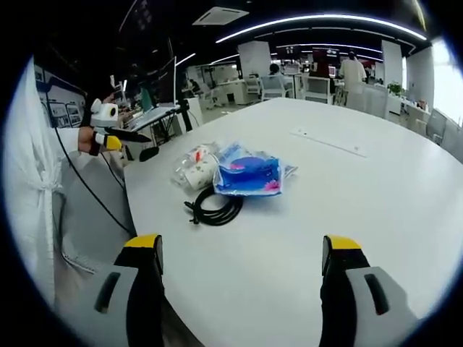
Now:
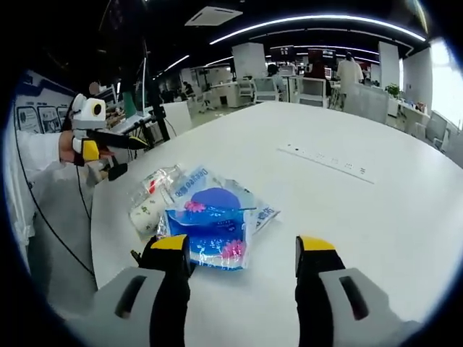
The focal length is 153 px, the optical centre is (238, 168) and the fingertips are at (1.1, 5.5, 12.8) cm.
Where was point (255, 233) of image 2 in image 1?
[284, 177]
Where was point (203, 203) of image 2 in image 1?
[241, 166]
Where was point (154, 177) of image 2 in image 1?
[198, 149]
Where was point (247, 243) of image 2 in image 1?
[281, 179]
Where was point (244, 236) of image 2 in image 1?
[280, 175]
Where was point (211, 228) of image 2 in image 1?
[255, 173]
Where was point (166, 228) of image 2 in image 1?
[220, 179]
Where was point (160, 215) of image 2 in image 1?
[213, 171]
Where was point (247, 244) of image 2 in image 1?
[281, 181]
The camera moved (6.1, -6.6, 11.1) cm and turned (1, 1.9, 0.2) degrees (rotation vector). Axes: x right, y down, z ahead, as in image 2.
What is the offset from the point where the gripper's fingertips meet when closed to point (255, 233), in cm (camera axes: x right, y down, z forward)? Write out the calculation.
In image 1: (284, 177)
Lens distortion: small
Corrected for the turn = (284, 177) rotated by (-1, -1.9, -0.2) degrees = (279, 179)
Disparity in y = 179 - 233 = -54 px
Pixels from centre = 179 - 168 = 11 px
Depth = (focal length * move down - pixels from centre * move ahead) / disparity = (153 * (-6.6) - 11 * 11.1) / (-54) = (-1009.8 - 122.1) / (-54) = -1131.9 / (-54) = 21.0 cm
Right of the camera: about 2.4 cm
Down from the camera: about 9.4 cm
From the fingertips = (right, down, depth) - fingertips = (2.4, 9.4, 21.0) - (1.1, 5.5, 12.8) = (1.3, 3.9, 8.2) cm
Between the fingers? no
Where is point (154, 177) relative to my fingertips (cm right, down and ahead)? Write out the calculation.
In image 1: (198, 149)
Lens distortion: too large to triangulate
Depth by eye: about 30.1 cm
Right of the camera: about -18.6 cm
Down from the camera: about 1.9 cm
From the fingertips = (right, down, depth) - fingertips = (-18.6, 1.9, 30.1) - (1.1, 5.5, 12.8) = (-19.7, -3.6, 17.3) cm
Between the fingers? no
